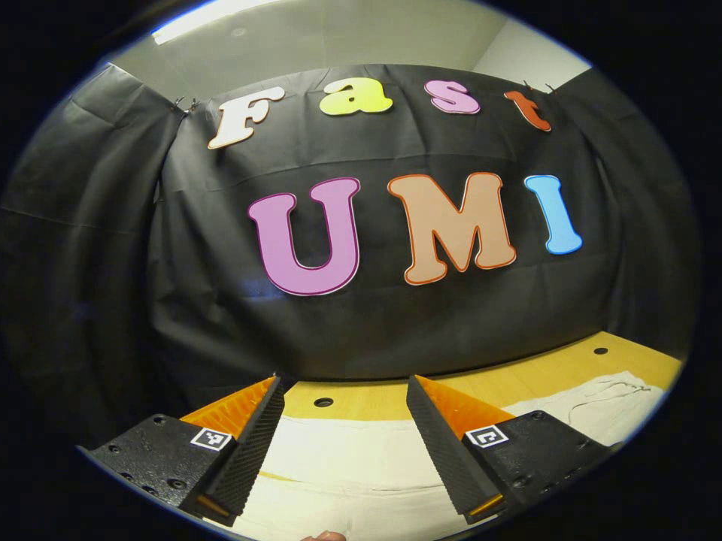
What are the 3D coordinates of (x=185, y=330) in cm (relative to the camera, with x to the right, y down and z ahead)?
(-53.9, 20.8, 57.6)

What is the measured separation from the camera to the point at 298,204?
22.15 inches

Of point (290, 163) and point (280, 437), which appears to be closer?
point (280, 437)

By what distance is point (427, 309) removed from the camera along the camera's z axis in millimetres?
569

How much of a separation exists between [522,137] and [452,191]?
1.320 feet

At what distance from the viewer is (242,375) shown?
610mm

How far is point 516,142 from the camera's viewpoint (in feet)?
1.76

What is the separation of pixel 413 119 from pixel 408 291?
1.781 feet

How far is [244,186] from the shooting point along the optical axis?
563mm

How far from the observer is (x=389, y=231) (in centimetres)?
55.5

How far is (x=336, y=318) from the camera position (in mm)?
583

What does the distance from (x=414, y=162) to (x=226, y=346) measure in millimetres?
782

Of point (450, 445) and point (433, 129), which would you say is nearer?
point (450, 445)

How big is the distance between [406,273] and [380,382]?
0.36 meters

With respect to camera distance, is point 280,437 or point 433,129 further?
point 433,129

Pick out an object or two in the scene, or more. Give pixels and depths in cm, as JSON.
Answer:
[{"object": "trousers", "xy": [345, 458], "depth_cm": 29.4}]

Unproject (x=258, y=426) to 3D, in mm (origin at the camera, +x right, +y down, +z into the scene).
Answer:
(-46, 81, 80)

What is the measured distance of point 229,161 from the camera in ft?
1.82
